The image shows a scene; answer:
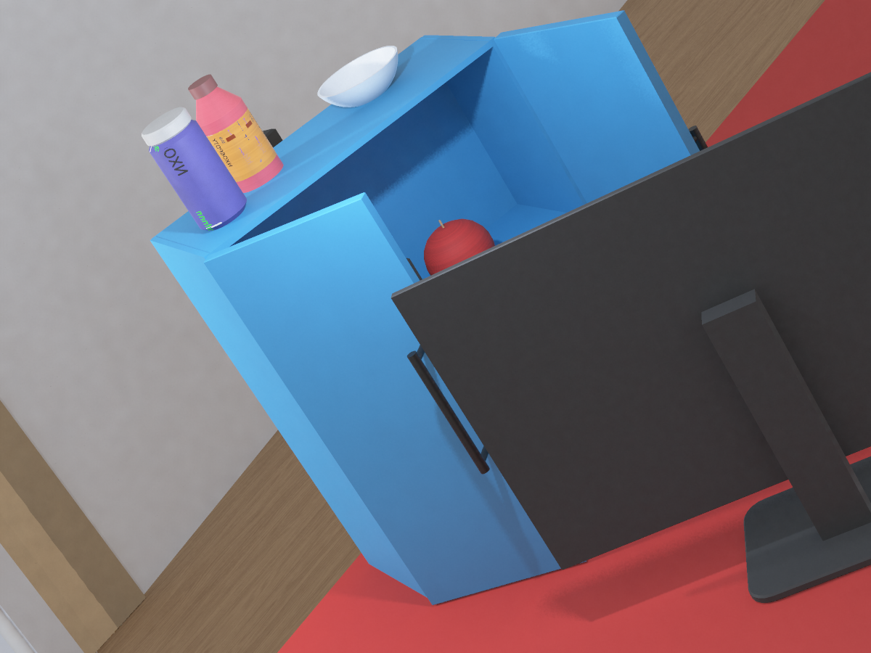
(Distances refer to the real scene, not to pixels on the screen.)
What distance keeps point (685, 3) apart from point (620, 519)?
15.793 ft

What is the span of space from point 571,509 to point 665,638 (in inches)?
6.21

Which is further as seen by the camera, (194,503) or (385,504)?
(194,503)

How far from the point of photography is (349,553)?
461.6 cm

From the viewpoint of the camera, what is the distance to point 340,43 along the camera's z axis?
5.842m

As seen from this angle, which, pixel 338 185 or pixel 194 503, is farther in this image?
pixel 194 503

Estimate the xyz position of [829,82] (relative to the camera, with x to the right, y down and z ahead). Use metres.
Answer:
(0.576, -0.357, 2.934)

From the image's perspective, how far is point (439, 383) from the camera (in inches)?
82.55

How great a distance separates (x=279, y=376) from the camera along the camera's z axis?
2145mm

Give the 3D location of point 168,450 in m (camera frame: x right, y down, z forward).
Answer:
(-0.684, 0.317, 5.130)

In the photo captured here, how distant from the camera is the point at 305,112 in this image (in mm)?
5691

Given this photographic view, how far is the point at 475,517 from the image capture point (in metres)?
2.184

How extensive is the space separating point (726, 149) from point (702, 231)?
0.277ft

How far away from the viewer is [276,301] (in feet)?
6.864

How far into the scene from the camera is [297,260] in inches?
80.99

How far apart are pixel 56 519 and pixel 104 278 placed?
63.7 centimetres

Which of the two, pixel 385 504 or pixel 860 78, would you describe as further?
pixel 385 504
